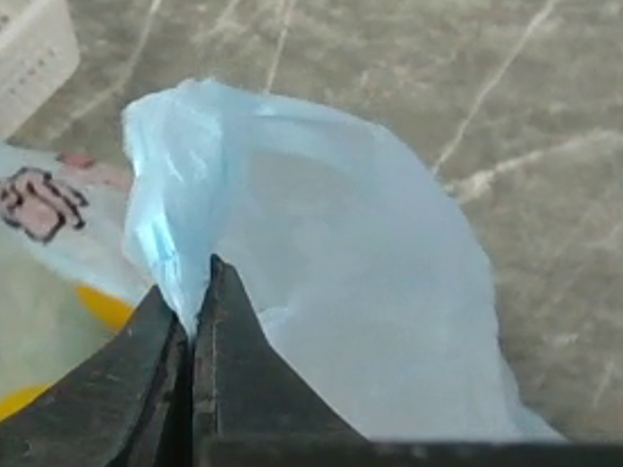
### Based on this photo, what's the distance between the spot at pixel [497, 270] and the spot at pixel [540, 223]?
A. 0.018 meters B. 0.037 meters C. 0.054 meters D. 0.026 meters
B.

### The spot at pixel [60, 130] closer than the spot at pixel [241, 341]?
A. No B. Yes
A.

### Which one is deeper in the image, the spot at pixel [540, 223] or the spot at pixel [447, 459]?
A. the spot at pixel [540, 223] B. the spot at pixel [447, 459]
A.

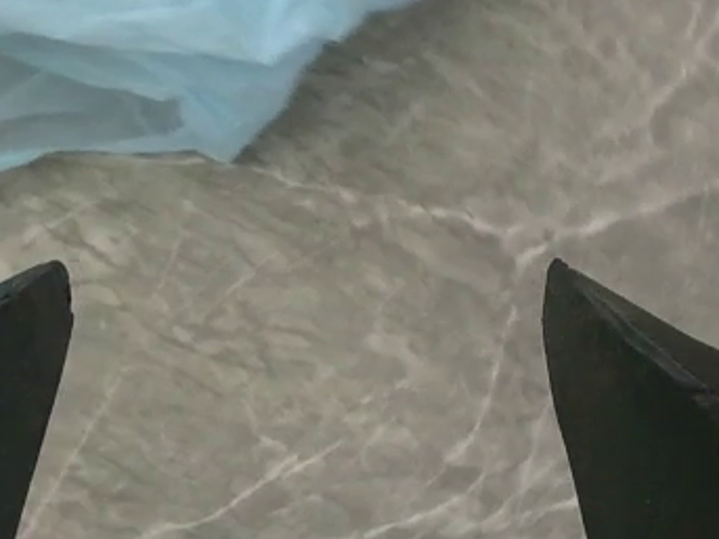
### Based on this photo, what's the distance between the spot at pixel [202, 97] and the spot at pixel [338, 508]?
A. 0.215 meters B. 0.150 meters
A.

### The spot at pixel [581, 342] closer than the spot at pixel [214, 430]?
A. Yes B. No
A.

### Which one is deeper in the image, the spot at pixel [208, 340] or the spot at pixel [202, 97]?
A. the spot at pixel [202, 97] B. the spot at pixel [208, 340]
B.

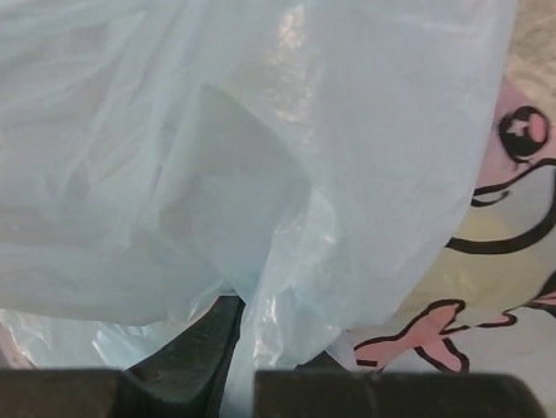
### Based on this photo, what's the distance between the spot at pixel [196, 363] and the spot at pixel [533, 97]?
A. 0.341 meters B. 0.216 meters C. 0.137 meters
B.

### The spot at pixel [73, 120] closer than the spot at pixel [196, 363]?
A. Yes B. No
B.

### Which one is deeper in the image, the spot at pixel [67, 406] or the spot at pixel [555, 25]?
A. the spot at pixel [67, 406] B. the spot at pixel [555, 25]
B.

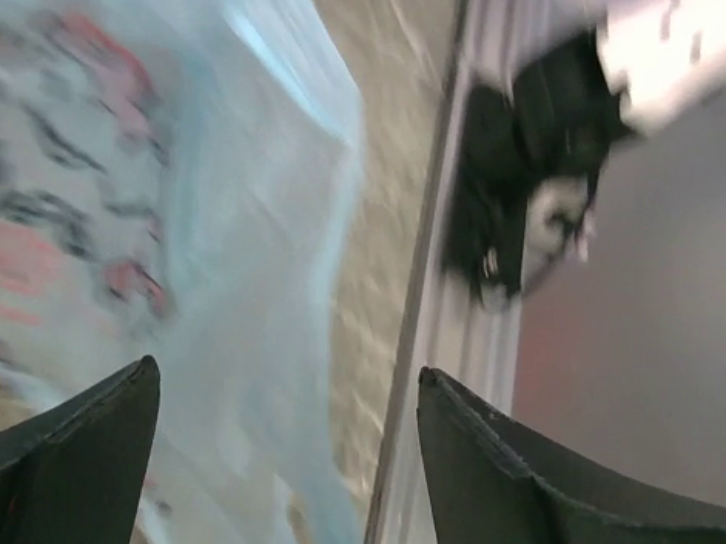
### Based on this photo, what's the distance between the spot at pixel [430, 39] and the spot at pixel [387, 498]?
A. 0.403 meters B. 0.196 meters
A.

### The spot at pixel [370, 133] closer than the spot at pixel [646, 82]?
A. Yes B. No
B.

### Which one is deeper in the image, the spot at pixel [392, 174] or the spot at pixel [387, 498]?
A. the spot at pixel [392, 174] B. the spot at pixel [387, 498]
A.

